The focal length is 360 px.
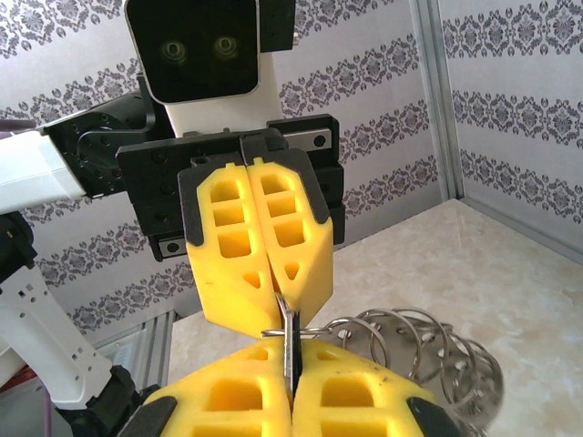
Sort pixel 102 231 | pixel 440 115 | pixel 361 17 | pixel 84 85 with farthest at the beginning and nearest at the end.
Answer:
1. pixel 440 115
2. pixel 102 231
3. pixel 361 17
4. pixel 84 85

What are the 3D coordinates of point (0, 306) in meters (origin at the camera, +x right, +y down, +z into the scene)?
(-0.308, 0.089, 0.375)

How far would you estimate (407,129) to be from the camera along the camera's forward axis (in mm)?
799

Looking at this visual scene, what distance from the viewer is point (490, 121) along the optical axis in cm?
68.0

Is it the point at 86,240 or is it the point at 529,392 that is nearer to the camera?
the point at 529,392

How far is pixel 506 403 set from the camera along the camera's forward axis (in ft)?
1.388

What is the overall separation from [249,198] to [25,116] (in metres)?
0.684

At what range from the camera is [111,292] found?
784 mm

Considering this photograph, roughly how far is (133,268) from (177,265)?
91mm

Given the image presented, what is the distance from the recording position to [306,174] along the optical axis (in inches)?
5.49

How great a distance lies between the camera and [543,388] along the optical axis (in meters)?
0.424

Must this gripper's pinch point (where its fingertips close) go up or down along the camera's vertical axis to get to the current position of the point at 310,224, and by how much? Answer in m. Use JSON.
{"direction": "up", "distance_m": 0.035}

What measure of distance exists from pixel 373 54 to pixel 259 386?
76.4 centimetres

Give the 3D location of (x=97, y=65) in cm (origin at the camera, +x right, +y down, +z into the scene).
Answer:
(-33.6, -27.1, 61.2)

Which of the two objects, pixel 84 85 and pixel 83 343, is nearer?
pixel 83 343

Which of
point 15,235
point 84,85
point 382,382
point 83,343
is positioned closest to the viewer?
point 382,382

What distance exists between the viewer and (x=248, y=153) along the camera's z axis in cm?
14.7

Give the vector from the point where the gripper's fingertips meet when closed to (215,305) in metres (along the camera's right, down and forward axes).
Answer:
(-0.026, -0.007, 0.027)

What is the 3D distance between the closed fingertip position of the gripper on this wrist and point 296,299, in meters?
0.018

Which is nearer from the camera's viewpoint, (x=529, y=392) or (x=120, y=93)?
(x=529, y=392)

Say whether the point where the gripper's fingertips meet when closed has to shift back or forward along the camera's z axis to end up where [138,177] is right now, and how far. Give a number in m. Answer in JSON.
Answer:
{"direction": "forward", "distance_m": 0.060}

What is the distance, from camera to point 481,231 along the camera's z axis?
70.5 centimetres

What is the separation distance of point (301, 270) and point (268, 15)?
0.094m

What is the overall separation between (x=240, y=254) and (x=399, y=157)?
30.11 inches

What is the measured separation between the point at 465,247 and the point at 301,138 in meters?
0.610

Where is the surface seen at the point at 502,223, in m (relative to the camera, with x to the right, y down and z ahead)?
(0.416, 0.002, 0.703)

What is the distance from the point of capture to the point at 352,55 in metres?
0.708
